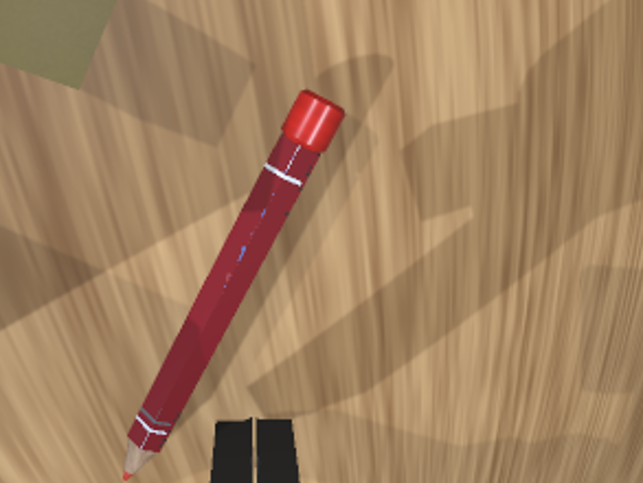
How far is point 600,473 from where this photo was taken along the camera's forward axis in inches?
11.00

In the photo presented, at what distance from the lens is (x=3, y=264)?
0.355ft

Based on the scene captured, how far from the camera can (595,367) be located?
22.3 centimetres

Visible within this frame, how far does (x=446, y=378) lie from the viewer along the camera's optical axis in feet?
0.60

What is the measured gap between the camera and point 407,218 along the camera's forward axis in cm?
14.7

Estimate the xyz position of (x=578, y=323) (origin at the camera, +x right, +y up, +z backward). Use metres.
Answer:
(0.090, -0.028, -0.203)

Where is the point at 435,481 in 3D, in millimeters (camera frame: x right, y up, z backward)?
(42, -85, -208)

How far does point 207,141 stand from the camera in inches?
4.59

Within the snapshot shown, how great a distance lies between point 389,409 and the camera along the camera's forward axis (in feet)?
0.58

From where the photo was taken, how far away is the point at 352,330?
155 mm
